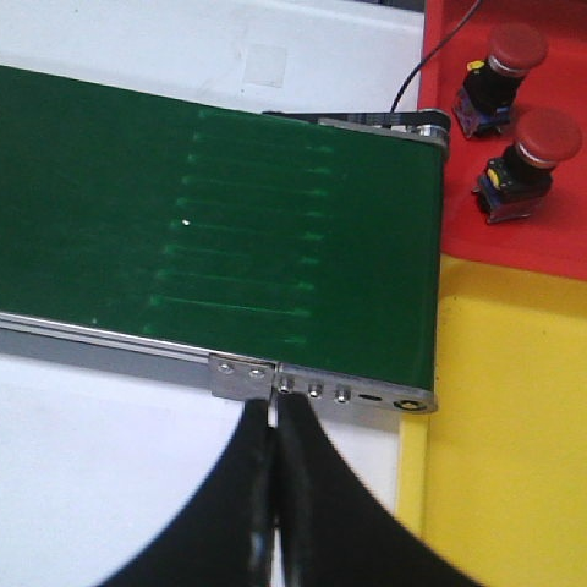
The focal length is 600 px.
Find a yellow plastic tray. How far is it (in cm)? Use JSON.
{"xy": [535, 477], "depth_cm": 34.2}
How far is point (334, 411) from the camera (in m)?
0.35
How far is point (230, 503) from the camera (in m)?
0.08
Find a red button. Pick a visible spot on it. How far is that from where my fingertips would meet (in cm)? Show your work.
Where the fingertips would meet: pixel (286, 444), depth ≈ 11.7 cm
Red button: pixel (517, 45), depth ≈ 38.6 cm
Forward = object depth − fingertip depth = 38.6 − 11.7 = 26.9 cm
Right of the fingertips ≈ 15.4 cm
Down from the fingertips ≈ -18.0 cm
Distance = √(forward² + right² + down²) = √(26.9² + 15.4² + (-18.0)²) = 35.8 cm
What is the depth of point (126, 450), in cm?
33.5
